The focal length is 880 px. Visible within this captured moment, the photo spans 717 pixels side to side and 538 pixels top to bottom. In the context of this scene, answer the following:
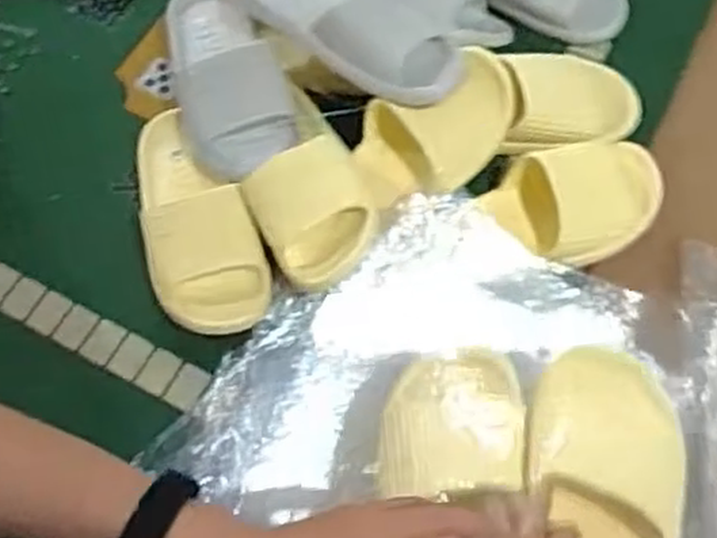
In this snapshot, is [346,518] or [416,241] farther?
[416,241]

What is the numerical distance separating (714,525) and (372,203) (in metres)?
0.37

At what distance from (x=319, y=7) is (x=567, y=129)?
0.26 meters

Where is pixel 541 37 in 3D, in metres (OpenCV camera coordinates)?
(0.189, -0.240, 0.906)

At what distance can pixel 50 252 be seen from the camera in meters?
0.84

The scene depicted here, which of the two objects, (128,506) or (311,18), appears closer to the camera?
(128,506)

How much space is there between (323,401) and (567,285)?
23.9 centimetres

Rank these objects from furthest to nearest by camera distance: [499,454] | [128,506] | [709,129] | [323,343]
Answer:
[709,129] → [323,343] → [499,454] → [128,506]

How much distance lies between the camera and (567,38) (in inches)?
35.41

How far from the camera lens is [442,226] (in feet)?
2.60

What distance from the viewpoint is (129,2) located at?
939 mm

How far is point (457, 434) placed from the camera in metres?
0.60

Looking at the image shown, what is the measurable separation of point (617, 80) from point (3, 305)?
24.11 inches

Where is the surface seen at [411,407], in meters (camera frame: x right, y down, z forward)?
(0.038, 0.099, 0.632)

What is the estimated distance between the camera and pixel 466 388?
62.7 centimetres

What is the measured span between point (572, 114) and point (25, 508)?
59.9cm

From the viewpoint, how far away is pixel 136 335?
2.609 ft

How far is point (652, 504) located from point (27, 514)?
0.39 m

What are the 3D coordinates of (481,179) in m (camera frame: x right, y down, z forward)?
(0.115, -0.084, 0.823)

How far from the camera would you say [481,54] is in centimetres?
81.6

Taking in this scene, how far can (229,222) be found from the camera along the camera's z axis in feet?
2.55

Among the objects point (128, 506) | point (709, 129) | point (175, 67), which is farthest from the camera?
point (709, 129)
